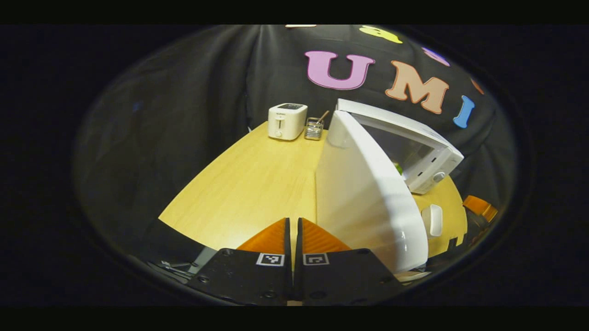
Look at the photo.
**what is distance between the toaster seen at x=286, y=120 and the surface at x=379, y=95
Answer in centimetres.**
47.1cm.

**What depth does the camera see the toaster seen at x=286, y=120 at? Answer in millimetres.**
529mm.

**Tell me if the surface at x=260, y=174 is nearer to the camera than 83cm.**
Yep.

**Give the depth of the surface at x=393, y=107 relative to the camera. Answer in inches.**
21.6in.

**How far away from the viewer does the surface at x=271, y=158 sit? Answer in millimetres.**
497mm.

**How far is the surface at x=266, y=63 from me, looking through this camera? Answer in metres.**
0.568m.

